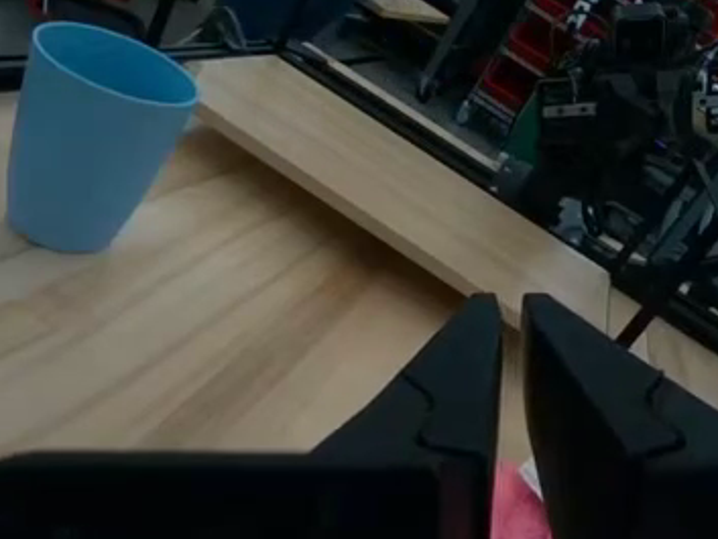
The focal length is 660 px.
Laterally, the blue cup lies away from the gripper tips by 18 centimetres to the left.
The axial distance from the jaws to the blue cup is 20 centimetres.
